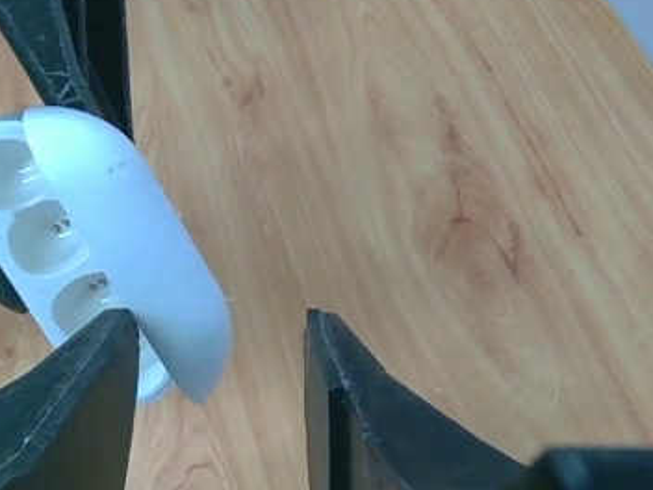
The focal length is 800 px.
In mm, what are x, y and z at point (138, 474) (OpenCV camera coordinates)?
(-99, 119, 409)

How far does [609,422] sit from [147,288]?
33.0 cm

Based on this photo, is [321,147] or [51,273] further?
[321,147]

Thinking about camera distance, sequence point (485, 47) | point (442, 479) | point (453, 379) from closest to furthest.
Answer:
point (442, 479) → point (453, 379) → point (485, 47)

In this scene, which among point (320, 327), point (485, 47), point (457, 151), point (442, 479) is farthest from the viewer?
point (485, 47)

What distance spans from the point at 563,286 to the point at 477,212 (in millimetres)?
63

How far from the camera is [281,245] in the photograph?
467 millimetres

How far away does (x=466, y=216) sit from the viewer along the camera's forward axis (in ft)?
1.544

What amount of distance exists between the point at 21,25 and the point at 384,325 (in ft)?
1.062

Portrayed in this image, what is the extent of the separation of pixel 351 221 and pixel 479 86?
0.125 meters

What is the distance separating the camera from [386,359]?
1.420 ft

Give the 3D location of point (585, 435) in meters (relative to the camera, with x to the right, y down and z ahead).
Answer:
(0.127, 0.094, 0.411)

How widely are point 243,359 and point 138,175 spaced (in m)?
0.303

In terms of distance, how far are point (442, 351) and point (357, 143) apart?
0.142 m

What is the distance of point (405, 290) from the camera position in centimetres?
45.1

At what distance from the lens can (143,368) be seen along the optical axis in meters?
0.159

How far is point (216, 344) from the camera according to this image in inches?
6.04

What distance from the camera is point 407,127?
501 millimetres

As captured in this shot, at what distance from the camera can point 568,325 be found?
0.438 meters

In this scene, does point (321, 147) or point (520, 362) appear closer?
point (520, 362)

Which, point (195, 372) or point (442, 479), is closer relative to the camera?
point (442, 479)

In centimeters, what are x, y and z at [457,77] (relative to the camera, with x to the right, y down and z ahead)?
(8.2, -10.7, 51.7)

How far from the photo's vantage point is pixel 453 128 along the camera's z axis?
49.9 centimetres
